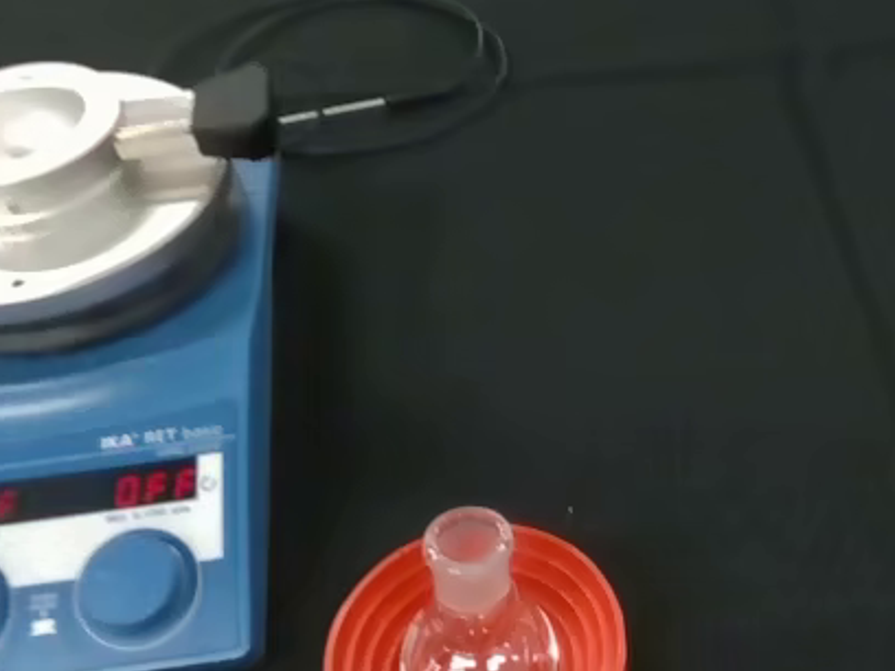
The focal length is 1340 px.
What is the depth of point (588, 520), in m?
0.514
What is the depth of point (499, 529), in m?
0.391
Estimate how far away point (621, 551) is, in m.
0.503
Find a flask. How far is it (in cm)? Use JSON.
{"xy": [474, 645], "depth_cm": 41.1}
